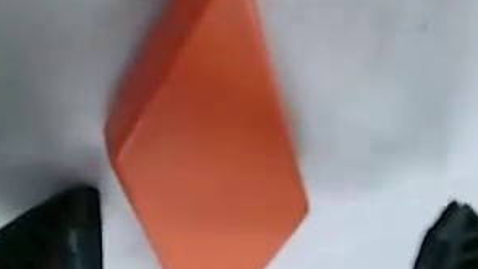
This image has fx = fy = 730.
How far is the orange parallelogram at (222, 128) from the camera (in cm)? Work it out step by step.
True size ~ 3.1 cm
Edges: (109, 160), (287, 111)
Size in the image = sqrt((287 - 109)**2 + (160 - 111)**2) = 185 px
Distance from the camera = focal length * true size / size in the image = 730 * 3.1 / 185 = 12.2 cm
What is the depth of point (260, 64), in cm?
11.6
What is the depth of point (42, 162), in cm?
12.5
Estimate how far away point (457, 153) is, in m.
0.14
